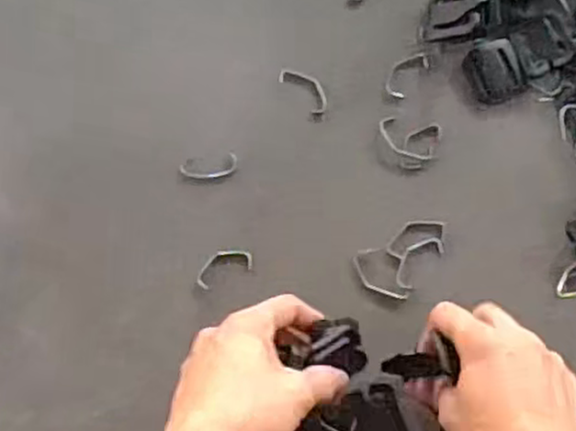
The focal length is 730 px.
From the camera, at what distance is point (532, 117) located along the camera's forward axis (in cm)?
46.3

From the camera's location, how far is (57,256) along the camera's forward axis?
1.547ft

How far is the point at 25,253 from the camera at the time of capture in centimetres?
47.1

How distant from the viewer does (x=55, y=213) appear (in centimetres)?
47.7

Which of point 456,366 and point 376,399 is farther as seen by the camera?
point 376,399

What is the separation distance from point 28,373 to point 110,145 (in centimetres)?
15.7

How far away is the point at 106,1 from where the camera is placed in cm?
54.6

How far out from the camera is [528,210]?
45.4cm

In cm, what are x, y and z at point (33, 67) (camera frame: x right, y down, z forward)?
(-17.9, -10.5, 51.7)

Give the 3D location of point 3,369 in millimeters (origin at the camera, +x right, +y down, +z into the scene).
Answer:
(-177, 96, 457)

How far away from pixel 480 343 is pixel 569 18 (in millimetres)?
235

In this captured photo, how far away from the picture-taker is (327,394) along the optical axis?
0.403 m

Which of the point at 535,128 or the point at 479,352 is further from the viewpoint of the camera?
the point at 535,128

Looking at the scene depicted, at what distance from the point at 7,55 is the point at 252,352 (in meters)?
0.293

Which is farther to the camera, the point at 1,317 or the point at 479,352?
the point at 1,317

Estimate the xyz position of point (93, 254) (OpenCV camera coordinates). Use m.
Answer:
(-0.126, 0.025, 0.472)

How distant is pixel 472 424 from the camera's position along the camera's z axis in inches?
13.86

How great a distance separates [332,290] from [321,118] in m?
0.112

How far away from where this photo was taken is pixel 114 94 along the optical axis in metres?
0.516

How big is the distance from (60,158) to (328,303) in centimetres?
20.5

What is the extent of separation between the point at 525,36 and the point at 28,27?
0.345 meters
